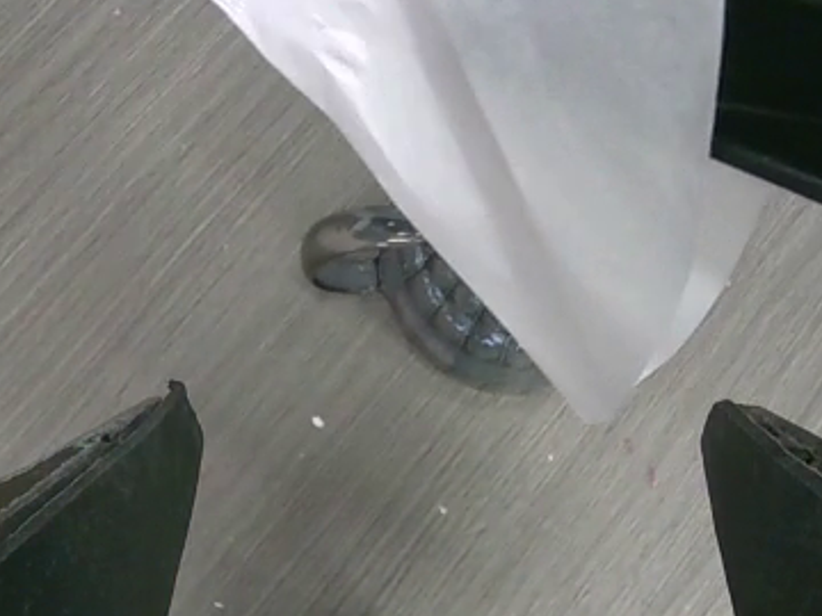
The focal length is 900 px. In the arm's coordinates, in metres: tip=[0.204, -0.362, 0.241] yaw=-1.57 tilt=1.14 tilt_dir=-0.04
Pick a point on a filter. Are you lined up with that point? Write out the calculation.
Filter: at (521, 65)
Going straight down, the gripper lands at: (415, 504)
Error right in the image: about 0.006 m
Error up in the image: about 0.049 m
Image right, in the arm's axes = (cos(yaw), sin(yaw)) = (cos(-1.57), sin(-1.57)) = (0.001, -1.000)
Image up, in the arm's axes = (-sin(yaw), cos(yaw)) = (1.000, 0.001)
Move = error right * image right + error up * image up = 0.006 * (0.001, -1.000) + 0.049 * (1.000, 0.001) = (0.049, -0.006) m
Goal = tip + move = (0.204, -0.362) + (0.049, -0.006) = (0.253, -0.368) m
Length of the move = sqrt(0.049^2 + (-0.006)^2) = 0.049 m
Lined up (within 0.02 m)? 0.049 >= 0.02, so no
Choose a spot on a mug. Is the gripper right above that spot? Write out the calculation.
Mug: at (407, 281)
Going straight down, the gripper lands at: (415, 504)
Error right in the image: about -0.006 m
Error up in the image: about 0.081 m
Image right, in the arm's axes = (cos(yaw), sin(yaw)) = (cos(-1.57), sin(-1.57)) = (0.001, -1.000)
Image up, in the arm's axes = (-sin(yaw), cos(yaw)) = (1.000, 0.001)
Move = error right * image right + error up * image up = -0.006 * (0.001, -1.000) + 0.081 * (1.000, 0.001) = (0.081, 0.006) m
Goal = tip + move = (0.204, -0.362) + (0.081, 0.006) = (0.285, -0.356) m
Length of the move = sqrt(0.081^2 + 0.006^2) = 0.081 m
Lined up (within 0.02 m)? 0.081 >= 0.02, so no
